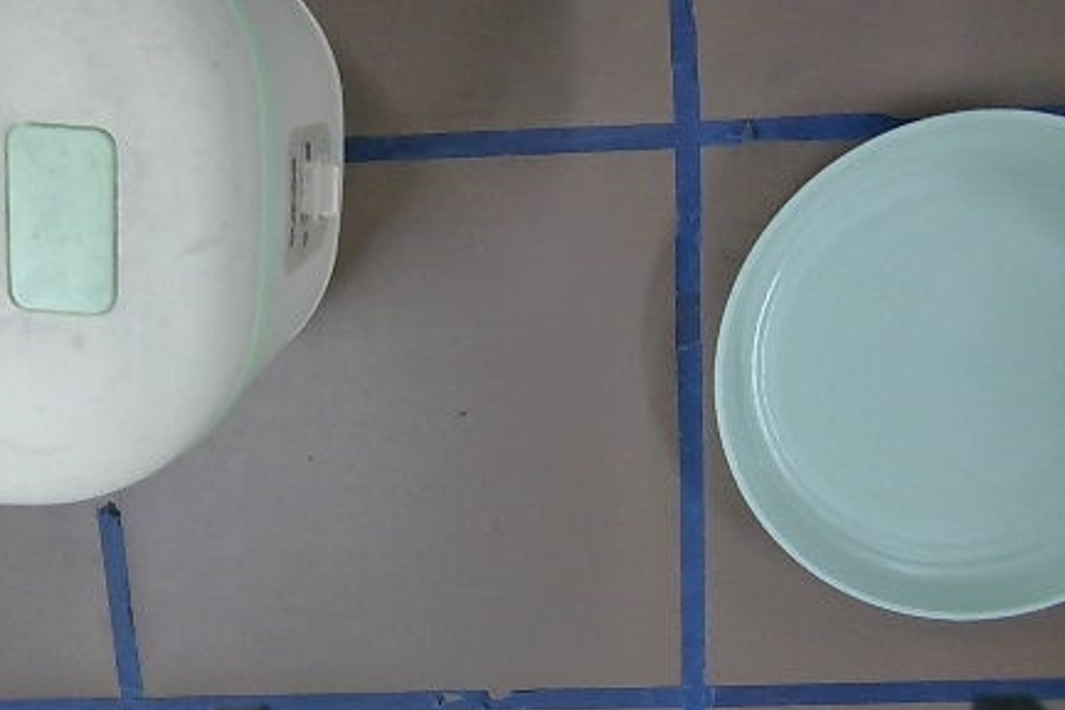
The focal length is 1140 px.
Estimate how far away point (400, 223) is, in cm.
45.7
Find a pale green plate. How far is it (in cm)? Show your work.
Pixel: (982, 341)
Opposite edges: (979, 112), (979, 617)
Apparent size = 617 - 112 = 505 px
Physical size ≈ 20.3 cm
Depth = focal length × physical size / apparent size = 1140 × 20.3 / 505 = 45.8 cm
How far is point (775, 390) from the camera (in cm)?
45.2
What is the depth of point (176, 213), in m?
0.276
